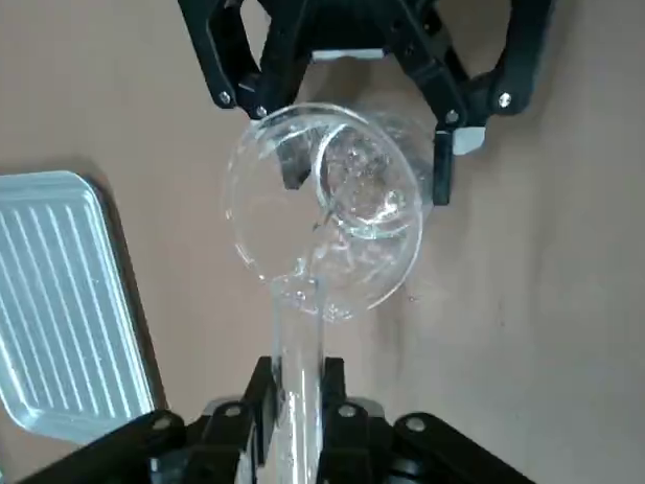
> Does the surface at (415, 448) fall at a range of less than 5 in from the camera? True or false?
True.
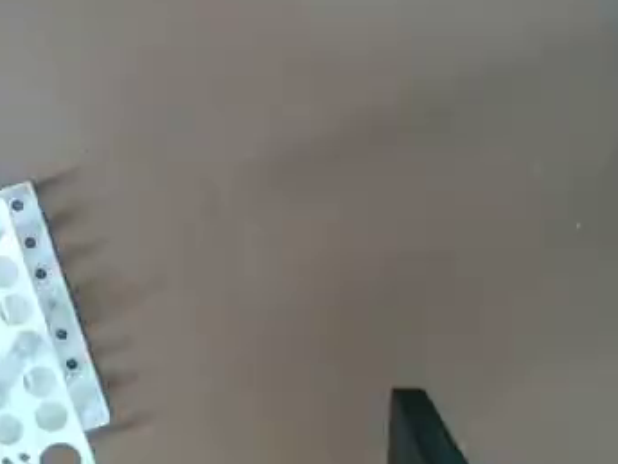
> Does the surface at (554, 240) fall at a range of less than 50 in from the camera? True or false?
True.
